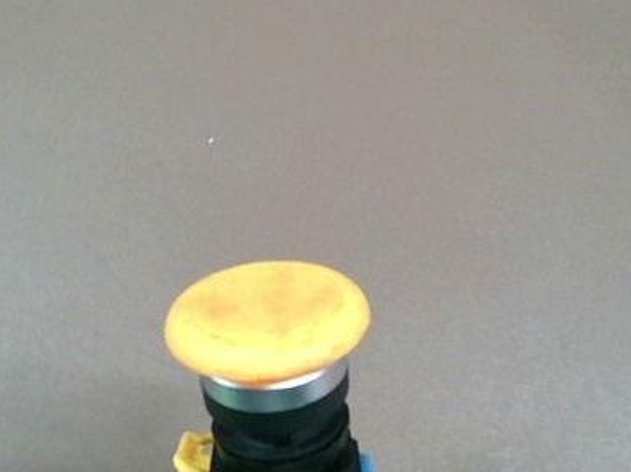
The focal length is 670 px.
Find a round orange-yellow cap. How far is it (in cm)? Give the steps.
Position in the image: (274, 320)
Endpoints: (167, 346), (365, 297)
Apparent size = sqrt((365 - 167)^2 + (346 - 297)^2) = 204 px
Actual size: about 3.7 cm
Distance from the camera = focal length * actual size / apparent size = 670 * 3.7 / 204 = 12.2 cm
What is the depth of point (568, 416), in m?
0.302
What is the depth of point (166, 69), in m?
0.333
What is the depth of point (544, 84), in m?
0.341
